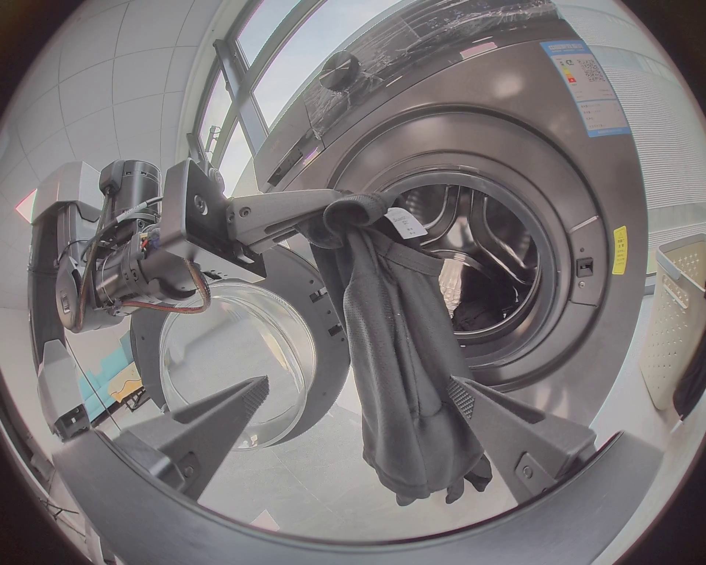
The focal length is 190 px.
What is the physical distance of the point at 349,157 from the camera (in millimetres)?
245

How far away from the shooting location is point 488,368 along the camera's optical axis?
0.266 metres

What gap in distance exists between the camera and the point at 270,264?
318mm

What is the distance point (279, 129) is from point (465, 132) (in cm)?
31.0

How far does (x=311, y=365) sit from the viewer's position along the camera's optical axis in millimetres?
359

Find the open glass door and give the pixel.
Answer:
(235,361)

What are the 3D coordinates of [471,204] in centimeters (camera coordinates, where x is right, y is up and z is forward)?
(29.3, 19.2, 40.6)

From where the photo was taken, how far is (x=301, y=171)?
0.981 ft

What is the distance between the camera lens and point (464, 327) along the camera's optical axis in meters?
0.383

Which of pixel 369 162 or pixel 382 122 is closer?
pixel 382 122

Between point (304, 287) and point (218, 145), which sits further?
point (218, 145)

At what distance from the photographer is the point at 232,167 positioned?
164.6cm

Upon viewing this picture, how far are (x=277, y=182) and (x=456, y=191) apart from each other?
0.422 meters

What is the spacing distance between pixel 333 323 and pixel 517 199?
13.67 inches

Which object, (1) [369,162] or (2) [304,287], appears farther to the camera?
(2) [304,287]

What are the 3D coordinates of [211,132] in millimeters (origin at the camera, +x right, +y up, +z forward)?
(-1519, 1617, 1415)

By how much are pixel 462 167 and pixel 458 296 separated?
1.486 feet

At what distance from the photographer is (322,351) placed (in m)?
0.366
